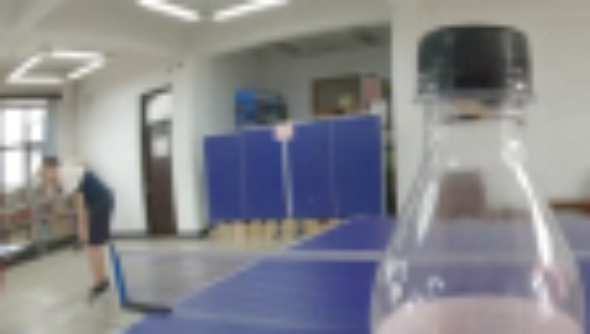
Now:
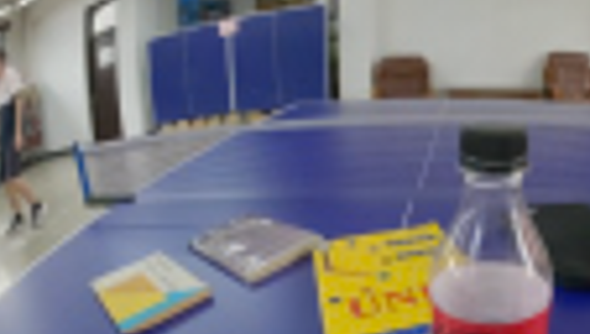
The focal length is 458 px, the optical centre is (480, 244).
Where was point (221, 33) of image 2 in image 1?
[278, 137]
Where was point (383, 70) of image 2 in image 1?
hidden
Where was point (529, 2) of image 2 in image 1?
[581, 109]
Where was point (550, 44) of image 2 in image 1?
out of view
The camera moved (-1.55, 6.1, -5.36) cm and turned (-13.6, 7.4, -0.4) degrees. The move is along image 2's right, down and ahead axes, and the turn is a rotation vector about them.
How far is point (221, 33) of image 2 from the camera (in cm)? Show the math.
In image 1: (278, 137)
Lens distortion: too large to triangulate
Estimated depth ~ 514.3 cm
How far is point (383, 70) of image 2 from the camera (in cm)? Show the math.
In image 1: hidden, so can't triangulate
Estimated depth ~ 533.7 cm
